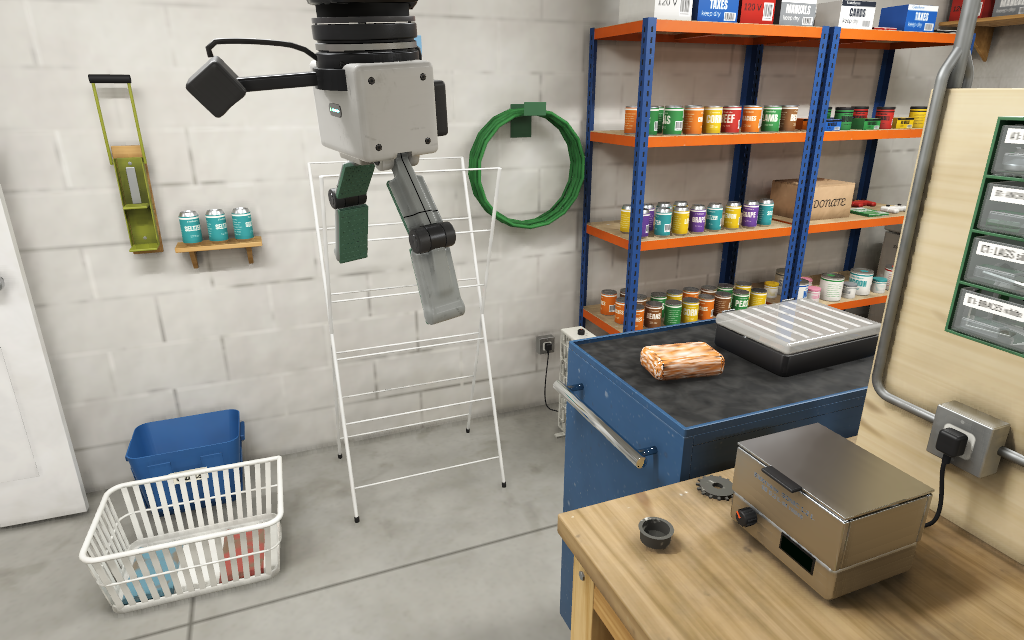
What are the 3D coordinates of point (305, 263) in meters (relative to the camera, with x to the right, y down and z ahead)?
(-0.856, -0.234, 2.592)

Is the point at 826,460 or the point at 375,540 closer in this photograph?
the point at 826,460

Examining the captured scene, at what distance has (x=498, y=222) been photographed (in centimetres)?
285.6

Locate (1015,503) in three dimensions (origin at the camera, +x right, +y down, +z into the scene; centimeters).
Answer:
(73.8, 26.9, 91.7)

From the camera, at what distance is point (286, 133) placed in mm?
2411

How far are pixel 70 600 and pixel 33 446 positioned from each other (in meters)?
0.61

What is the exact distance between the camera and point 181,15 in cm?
217.0

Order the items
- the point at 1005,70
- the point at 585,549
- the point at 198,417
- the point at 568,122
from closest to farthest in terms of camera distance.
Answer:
the point at 585,549 < the point at 198,417 < the point at 568,122 < the point at 1005,70

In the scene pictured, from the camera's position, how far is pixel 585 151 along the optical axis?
2.89 metres

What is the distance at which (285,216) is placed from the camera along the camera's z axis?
2.50 metres

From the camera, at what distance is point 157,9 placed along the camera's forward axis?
7.018 ft

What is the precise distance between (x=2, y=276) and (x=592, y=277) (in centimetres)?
235.2

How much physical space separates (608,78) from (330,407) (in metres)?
1.95

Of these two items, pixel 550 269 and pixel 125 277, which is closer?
pixel 125 277

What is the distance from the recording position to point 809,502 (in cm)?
84.7

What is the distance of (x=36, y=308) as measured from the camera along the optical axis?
228.4cm

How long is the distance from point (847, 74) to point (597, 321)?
1937mm

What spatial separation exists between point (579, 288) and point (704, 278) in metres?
0.77

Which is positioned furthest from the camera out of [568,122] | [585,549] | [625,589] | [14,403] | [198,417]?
[568,122]

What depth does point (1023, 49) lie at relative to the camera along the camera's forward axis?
133.20 inches

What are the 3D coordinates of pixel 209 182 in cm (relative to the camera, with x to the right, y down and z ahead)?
(-114.4, -52.0, 236.5)

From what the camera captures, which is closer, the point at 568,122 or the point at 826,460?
the point at 826,460

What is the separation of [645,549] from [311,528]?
1743mm
